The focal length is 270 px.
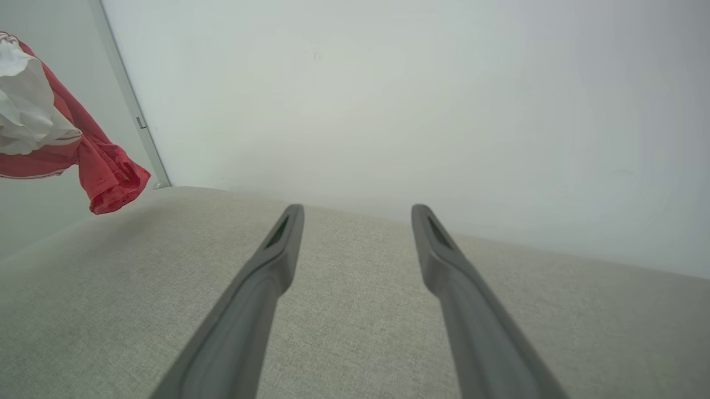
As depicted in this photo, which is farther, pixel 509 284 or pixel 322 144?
pixel 322 144

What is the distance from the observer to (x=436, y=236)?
9.0cm

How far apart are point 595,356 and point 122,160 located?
626mm

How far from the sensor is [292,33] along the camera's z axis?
54.3cm

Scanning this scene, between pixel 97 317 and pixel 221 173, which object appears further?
pixel 221 173

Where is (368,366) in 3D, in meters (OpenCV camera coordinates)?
(0.011, 0.143, 0.225)

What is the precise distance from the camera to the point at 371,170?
0.602m

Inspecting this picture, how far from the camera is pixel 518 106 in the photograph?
0.445 meters

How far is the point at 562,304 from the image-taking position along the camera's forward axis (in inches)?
10.74

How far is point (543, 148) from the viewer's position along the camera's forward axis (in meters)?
0.456

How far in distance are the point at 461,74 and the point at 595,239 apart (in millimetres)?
389

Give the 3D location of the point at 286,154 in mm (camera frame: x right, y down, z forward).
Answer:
(-171, -105, 680)

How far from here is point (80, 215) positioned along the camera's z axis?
728 mm

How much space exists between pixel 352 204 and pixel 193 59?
0.544m

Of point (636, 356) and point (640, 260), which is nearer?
point (636, 356)

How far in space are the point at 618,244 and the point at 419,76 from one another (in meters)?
0.472

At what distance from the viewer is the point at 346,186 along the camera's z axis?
0.647 metres
